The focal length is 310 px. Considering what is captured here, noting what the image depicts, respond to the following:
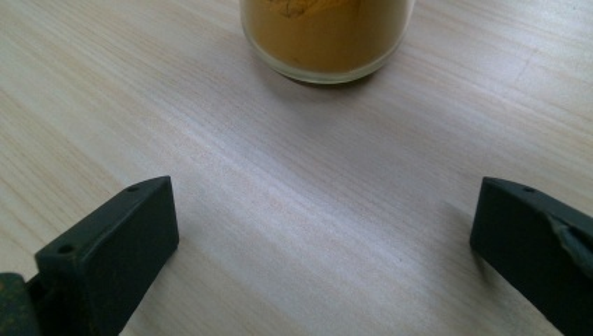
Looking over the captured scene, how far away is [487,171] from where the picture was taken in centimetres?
11.7

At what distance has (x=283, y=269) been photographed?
0.105m

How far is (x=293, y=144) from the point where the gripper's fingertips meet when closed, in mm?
22

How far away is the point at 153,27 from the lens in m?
0.155

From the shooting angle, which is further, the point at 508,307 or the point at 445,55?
the point at 445,55

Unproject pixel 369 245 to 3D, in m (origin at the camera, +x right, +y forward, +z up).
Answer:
(0.026, 0.107, -0.027)

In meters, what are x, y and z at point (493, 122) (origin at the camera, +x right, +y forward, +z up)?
(0.083, 0.127, 0.019)

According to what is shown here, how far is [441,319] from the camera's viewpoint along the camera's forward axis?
0.097 m

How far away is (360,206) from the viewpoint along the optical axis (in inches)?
4.40

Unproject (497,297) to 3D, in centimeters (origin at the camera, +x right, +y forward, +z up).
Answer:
(6.6, 9.9, -4.3)

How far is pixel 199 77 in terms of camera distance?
14.0cm

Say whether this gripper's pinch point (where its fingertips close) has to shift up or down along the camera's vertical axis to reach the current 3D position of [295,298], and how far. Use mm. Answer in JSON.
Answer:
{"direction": "down", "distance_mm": 37}

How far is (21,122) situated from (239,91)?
0.312ft

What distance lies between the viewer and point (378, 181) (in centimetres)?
11.6

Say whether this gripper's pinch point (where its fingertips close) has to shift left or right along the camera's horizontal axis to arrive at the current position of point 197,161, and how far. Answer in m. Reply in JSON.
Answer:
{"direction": "left", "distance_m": 0.048}

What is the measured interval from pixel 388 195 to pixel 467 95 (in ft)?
0.202

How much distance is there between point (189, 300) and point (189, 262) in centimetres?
1.2

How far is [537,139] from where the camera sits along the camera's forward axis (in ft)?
0.402

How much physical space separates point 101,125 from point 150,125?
0.072 ft

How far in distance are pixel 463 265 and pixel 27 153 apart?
0.575ft

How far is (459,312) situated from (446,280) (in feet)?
0.033

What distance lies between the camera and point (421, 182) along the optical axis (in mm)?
115

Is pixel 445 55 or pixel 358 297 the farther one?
pixel 445 55

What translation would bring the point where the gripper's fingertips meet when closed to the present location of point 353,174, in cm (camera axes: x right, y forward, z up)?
(1.3, 0.5, 0.4)
